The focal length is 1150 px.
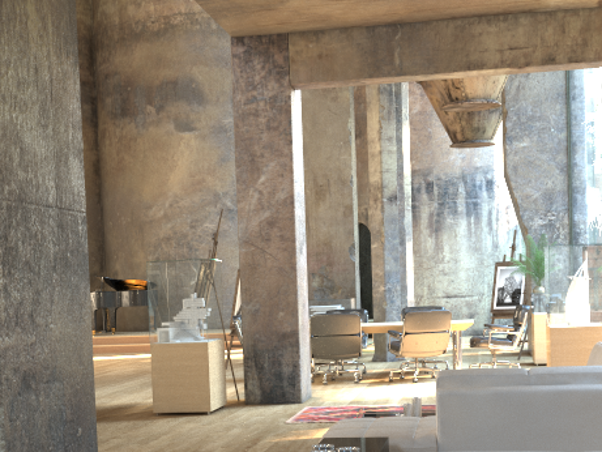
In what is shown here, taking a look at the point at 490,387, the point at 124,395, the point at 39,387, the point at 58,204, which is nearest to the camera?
the point at 39,387

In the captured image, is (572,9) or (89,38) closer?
(572,9)

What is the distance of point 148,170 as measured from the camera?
86.6ft

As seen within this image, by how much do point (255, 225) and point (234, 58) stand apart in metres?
1.75

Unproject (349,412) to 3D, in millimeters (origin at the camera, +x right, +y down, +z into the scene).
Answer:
(467, 1789, 10947)

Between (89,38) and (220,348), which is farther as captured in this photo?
(89,38)

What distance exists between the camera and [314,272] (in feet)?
62.5

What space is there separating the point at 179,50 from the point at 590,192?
2199 cm

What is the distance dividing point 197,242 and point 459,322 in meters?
12.1

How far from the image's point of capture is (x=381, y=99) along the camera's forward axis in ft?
59.5

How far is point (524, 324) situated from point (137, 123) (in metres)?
14.1

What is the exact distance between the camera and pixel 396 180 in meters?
18.2

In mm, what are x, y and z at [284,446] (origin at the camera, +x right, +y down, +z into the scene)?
(-130, 1710, 8812)

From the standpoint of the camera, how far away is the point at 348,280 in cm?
1898

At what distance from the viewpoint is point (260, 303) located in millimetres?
12120

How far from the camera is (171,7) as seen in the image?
2634cm

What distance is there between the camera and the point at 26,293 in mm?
4777

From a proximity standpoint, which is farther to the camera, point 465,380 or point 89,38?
point 89,38

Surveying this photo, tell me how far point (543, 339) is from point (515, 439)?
9.83m

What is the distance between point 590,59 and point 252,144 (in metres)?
3.48

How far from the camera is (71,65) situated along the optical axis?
5.52 m

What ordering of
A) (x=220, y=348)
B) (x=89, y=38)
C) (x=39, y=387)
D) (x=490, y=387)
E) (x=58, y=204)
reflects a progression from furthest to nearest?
(x=89, y=38), (x=220, y=348), (x=490, y=387), (x=58, y=204), (x=39, y=387)

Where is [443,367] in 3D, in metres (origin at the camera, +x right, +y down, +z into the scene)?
(2.03, 2.02, 16.31)
